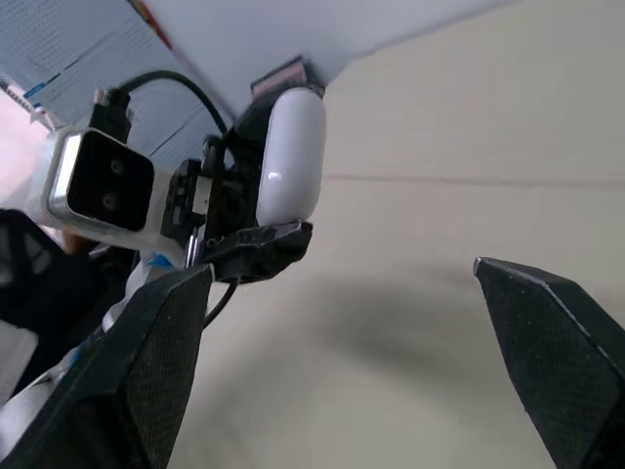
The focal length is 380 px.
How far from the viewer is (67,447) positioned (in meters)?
0.054

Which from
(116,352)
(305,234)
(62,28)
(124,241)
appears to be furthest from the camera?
(62,28)

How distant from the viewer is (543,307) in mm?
74

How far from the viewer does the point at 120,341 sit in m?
0.063

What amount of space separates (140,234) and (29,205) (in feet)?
0.156

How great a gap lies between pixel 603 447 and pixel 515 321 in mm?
29

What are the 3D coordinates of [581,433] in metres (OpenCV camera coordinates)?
(0.047, 0.034, 0.064)

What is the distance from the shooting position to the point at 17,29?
95.9 cm

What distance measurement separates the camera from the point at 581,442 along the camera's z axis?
0.064m

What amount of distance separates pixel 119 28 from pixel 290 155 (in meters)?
1.200

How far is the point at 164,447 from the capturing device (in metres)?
0.070

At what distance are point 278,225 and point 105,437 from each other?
99mm

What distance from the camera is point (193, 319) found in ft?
0.285

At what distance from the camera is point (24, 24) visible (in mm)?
964

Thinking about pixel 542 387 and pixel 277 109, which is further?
pixel 277 109

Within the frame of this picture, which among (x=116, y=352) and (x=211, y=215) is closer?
(x=116, y=352)

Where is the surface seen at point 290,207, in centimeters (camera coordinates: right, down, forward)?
(-0.9, -1.1, 14.5)

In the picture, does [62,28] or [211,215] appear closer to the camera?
[211,215]

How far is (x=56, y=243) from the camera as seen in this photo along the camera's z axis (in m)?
1.081

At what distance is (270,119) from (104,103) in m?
0.098

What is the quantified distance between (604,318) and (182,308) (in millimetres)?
80

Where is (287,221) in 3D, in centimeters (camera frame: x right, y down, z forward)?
(-1.0, -0.6, 14.8)

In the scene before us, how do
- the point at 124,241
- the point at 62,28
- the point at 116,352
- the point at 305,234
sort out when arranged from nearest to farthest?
the point at 116,352
the point at 305,234
the point at 124,241
the point at 62,28
